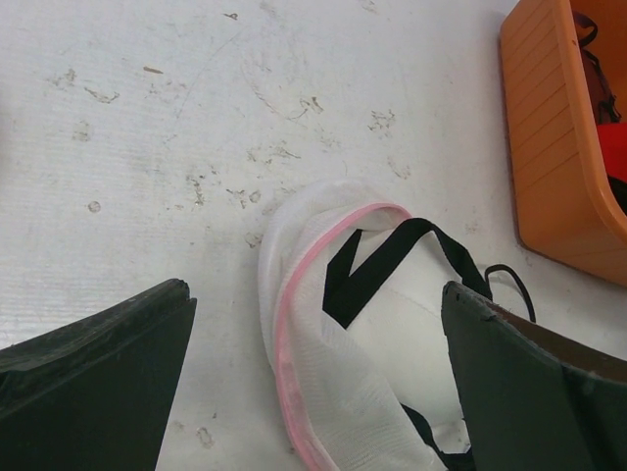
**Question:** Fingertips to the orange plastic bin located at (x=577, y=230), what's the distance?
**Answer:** Around 0.290 meters to the orange plastic bin located at (x=577, y=230).

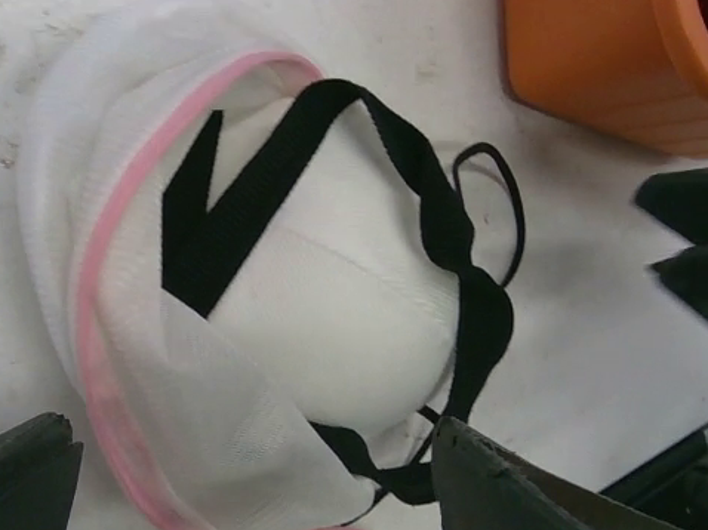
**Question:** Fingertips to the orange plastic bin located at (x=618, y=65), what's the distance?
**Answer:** Around 0.260 meters to the orange plastic bin located at (x=618, y=65).

